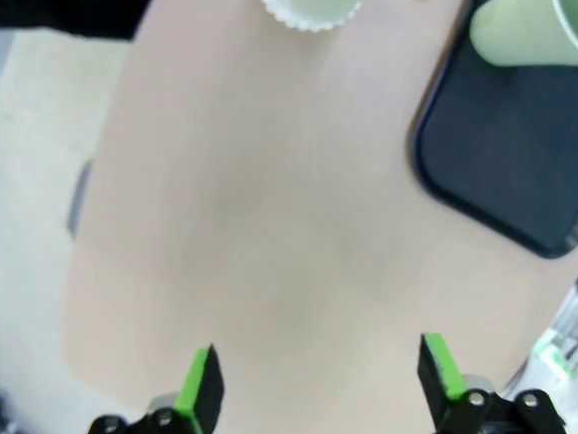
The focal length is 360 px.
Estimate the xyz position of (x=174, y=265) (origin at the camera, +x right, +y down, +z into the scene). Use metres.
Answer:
(-0.124, 0.052, 0.380)

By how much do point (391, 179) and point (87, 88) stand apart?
1310 millimetres

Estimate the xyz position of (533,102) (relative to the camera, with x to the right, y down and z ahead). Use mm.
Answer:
(261, -124, 317)

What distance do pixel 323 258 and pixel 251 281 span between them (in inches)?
3.12

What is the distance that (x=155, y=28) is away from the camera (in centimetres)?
31.5

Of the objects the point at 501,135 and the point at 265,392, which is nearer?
the point at 501,135

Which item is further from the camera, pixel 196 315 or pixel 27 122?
pixel 27 122

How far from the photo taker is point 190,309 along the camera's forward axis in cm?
39.4

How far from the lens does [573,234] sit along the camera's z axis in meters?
0.35

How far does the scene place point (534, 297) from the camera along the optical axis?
378 mm

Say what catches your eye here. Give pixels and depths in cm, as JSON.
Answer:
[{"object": "lacy coaster", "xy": [308, 22], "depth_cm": 31.0}]

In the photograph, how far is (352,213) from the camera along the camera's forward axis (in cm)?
35.8

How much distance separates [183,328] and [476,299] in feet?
1.13

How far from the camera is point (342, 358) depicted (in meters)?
0.41

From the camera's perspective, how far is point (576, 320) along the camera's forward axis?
537 millimetres

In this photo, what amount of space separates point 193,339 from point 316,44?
34.6cm

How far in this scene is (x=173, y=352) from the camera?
412 millimetres

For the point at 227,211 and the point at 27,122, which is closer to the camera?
the point at 227,211
